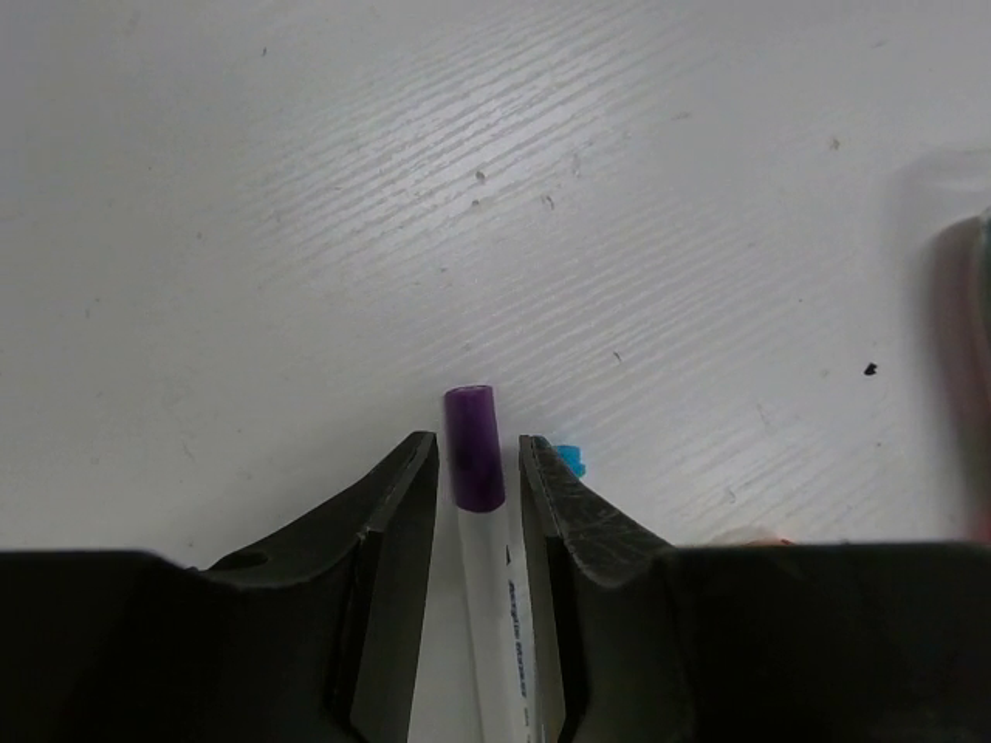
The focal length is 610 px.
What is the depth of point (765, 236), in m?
0.17
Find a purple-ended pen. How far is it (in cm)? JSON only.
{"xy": [469, 406], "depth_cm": 15.1}
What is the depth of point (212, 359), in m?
0.14
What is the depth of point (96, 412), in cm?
14.1
